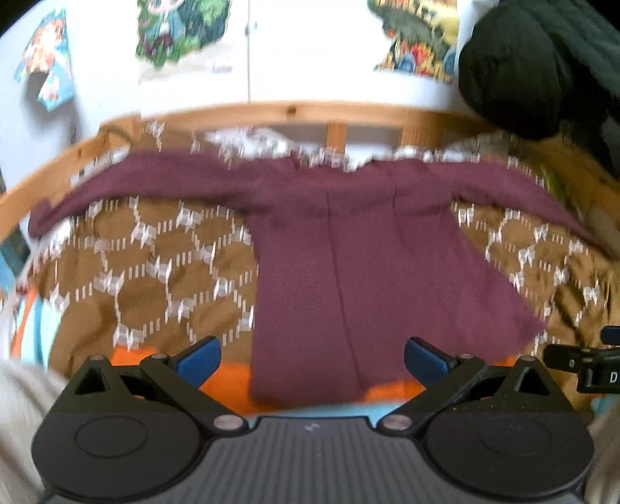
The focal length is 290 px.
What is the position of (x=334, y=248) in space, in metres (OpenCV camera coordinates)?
(0.033, -0.031, 0.420)

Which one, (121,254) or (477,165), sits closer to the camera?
(121,254)

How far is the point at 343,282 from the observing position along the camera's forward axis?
0.38 meters

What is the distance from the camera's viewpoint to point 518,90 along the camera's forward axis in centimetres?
32.9

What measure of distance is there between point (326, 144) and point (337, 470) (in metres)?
0.67

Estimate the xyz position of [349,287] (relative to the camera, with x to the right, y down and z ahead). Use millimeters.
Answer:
(48, 23, 371)

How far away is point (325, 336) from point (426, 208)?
0.29 meters

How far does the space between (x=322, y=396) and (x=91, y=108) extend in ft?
2.74

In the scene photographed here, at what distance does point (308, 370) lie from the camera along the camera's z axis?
0.28 meters

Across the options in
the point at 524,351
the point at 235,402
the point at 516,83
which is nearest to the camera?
the point at 235,402

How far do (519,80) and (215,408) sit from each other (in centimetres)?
57.5

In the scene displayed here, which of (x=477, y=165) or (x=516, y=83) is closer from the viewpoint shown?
(x=516, y=83)

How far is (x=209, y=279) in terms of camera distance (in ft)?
1.18

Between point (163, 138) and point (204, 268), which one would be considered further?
point (163, 138)

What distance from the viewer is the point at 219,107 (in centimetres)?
54.0

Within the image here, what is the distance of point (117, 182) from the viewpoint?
348mm

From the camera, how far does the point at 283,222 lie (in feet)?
1.46

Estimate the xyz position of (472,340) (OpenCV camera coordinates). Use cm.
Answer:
(19.5, 8.6, 30.6)

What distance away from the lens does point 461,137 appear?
623 mm

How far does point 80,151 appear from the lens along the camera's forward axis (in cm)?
39.5

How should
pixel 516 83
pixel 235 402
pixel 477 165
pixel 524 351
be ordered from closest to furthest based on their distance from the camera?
pixel 235 402, pixel 524 351, pixel 516 83, pixel 477 165

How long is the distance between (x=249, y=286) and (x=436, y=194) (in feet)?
1.16

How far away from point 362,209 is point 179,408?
43.9 centimetres
